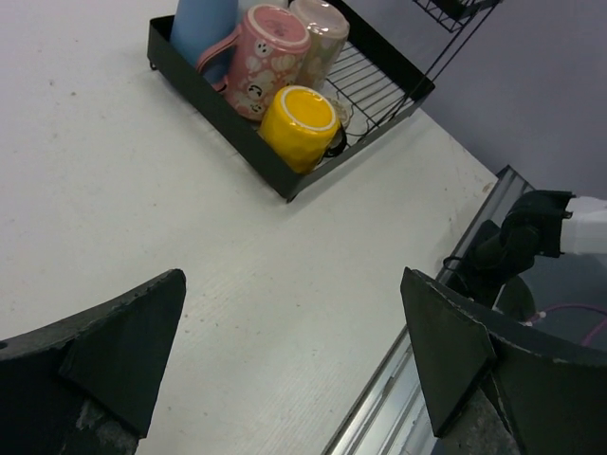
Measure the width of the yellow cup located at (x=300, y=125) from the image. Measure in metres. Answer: Maybe 0.082 m.
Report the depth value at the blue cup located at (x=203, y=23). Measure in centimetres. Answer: Depth: 43.0 cm.
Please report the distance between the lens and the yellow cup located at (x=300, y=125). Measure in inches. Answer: Looks like 16.2 in.
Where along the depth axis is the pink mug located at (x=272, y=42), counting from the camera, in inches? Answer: Depth: 16.3 in.
